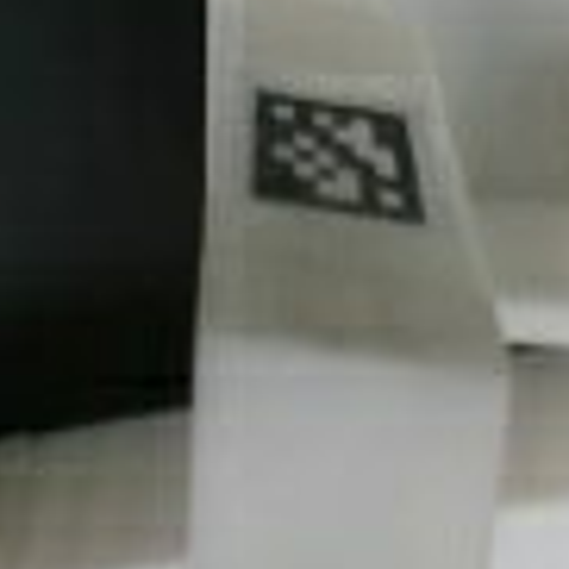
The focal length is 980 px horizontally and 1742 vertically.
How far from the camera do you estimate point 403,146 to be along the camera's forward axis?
0.396ft

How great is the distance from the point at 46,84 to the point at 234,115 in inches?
2.77

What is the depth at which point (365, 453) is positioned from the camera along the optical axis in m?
0.094

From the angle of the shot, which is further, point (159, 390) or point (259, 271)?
point (159, 390)

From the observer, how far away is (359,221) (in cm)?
10.8

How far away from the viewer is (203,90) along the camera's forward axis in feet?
0.590

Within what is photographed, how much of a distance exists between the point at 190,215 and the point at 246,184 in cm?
7.7

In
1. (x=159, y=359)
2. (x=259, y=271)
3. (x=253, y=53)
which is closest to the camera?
(x=259, y=271)

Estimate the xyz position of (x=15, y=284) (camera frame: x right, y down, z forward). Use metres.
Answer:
(-0.051, 0.000, 0.189)

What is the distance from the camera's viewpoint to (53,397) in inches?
7.65

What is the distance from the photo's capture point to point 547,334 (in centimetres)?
15.9

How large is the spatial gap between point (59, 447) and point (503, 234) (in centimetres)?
8.8

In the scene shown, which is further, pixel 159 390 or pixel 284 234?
pixel 159 390

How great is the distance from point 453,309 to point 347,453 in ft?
0.046

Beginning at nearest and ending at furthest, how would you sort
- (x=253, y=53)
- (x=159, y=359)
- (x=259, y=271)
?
(x=259, y=271)
(x=253, y=53)
(x=159, y=359)

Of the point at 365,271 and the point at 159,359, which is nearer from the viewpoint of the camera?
the point at 365,271

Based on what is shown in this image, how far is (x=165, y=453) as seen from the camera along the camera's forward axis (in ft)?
0.620

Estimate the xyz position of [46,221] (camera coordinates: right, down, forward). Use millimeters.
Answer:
(-44, -7, 186)

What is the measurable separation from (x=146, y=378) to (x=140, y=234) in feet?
0.057

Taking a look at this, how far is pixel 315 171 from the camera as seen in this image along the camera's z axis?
0.114 metres

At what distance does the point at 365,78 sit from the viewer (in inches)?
5.23

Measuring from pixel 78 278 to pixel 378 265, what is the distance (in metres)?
0.100

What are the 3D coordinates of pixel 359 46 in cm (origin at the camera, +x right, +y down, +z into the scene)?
(1.1, -1.9, 13.9)
